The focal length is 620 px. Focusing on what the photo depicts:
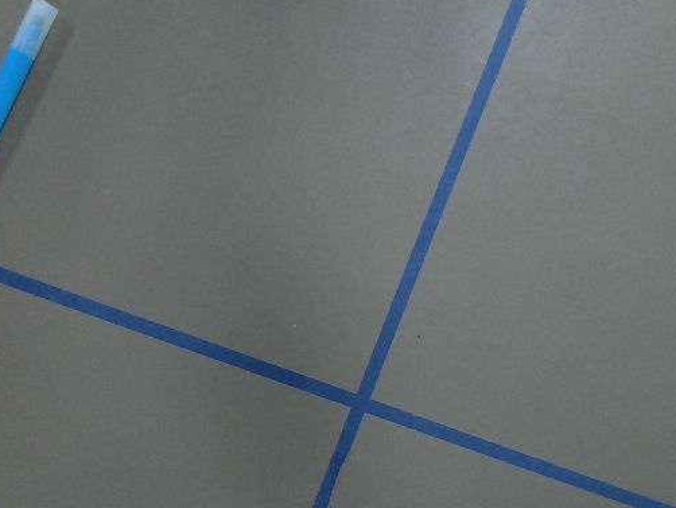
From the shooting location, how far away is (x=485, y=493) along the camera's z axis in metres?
0.428

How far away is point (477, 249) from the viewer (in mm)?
426

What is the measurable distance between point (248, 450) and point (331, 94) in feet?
0.810

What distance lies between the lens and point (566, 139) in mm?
427

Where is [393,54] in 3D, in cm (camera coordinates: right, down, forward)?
(3.8, -13.4, 42.3)

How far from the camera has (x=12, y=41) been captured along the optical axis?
41.3cm

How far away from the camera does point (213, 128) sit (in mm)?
419

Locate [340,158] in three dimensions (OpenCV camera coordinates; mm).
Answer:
(2, -64, 422)

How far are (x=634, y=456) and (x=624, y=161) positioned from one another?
21.1cm

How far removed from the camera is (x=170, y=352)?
419 mm

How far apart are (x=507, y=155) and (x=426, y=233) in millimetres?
78

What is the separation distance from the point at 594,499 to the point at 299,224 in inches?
11.32

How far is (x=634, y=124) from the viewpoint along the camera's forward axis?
0.429 metres

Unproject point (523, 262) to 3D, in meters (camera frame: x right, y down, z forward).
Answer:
(0.129, 0.006, 0.427)

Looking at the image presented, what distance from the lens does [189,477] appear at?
42.0cm

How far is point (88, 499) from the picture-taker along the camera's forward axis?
1.372 ft

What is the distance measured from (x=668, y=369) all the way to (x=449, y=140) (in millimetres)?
228

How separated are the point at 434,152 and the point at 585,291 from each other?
0.144 metres
